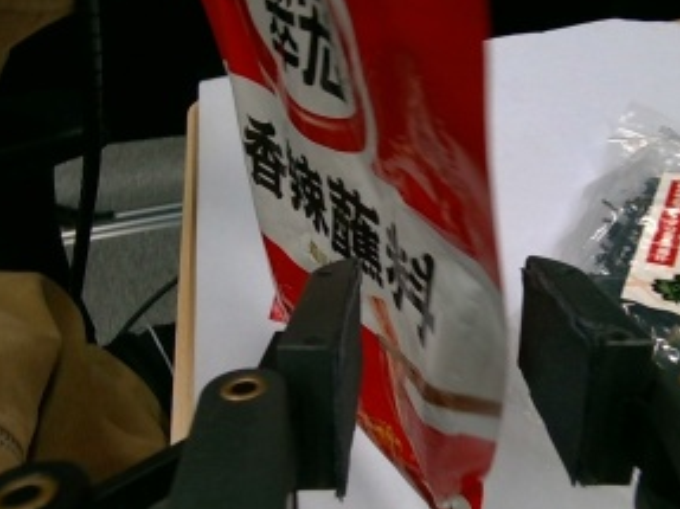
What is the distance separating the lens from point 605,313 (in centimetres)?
7.2

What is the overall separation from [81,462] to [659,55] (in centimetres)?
51.1

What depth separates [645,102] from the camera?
1.234 feet

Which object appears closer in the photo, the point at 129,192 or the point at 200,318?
the point at 200,318

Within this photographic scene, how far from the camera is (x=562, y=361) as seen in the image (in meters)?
0.077

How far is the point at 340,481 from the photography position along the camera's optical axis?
0.079m

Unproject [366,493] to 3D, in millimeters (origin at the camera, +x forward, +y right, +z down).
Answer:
(211, 11, 99)

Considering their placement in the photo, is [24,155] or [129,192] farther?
[129,192]

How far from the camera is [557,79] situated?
16.25 inches

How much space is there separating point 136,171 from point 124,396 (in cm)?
133.4

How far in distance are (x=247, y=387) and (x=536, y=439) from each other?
185mm

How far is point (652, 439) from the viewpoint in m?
0.063

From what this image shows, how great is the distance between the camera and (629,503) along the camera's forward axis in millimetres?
191

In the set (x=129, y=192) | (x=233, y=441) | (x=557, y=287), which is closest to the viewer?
(x=233, y=441)

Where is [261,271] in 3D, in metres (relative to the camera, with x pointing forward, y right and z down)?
(0.305, -0.044, 0.010)

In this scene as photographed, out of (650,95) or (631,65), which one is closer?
(650,95)

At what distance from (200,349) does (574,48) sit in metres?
0.406

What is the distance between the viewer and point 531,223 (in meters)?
0.303

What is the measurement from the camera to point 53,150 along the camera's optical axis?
40.0 cm

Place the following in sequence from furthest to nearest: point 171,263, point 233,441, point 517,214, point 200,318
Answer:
point 171,263, point 517,214, point 200,318, point 233,441

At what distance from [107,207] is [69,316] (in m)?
1.210

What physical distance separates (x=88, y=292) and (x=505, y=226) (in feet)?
3.788

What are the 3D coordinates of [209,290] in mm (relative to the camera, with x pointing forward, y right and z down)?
(300, -72, 20)
